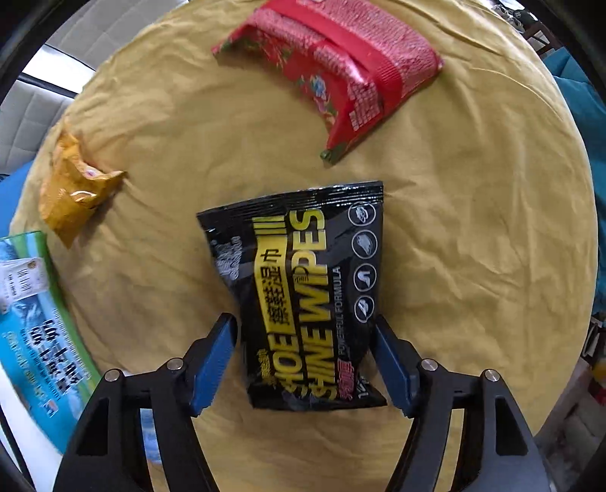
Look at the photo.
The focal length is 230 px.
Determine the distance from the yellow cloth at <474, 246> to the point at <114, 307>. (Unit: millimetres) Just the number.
231
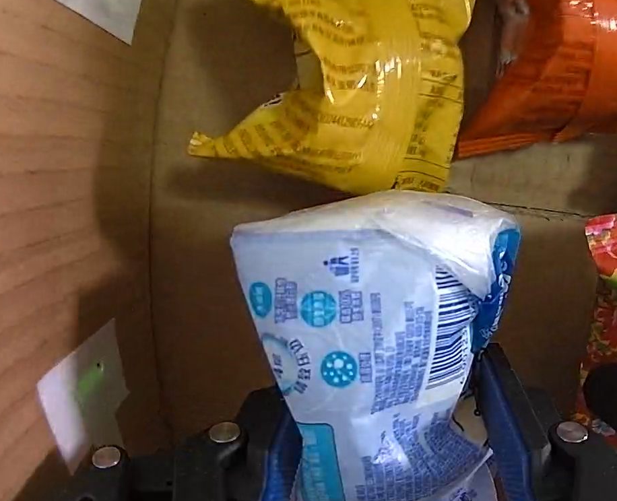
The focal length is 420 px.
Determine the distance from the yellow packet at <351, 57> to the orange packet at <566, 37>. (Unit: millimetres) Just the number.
61
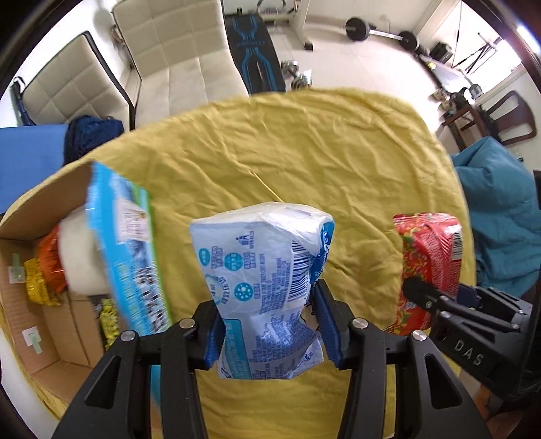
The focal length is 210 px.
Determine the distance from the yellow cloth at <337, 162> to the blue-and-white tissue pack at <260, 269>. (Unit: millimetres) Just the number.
219
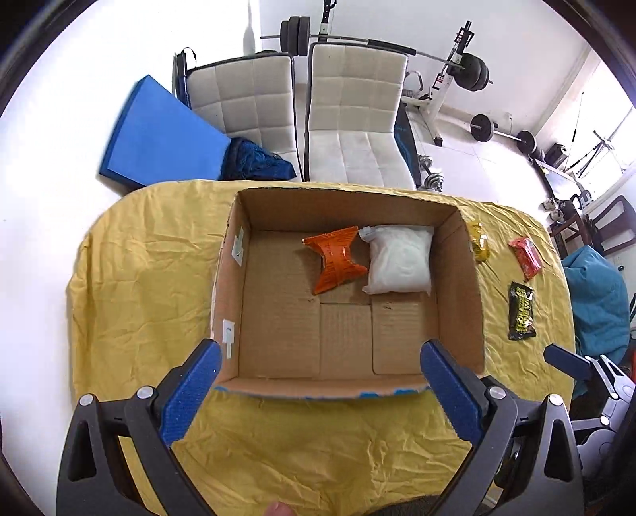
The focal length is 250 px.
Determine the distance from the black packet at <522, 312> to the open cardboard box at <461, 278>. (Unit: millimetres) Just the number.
238
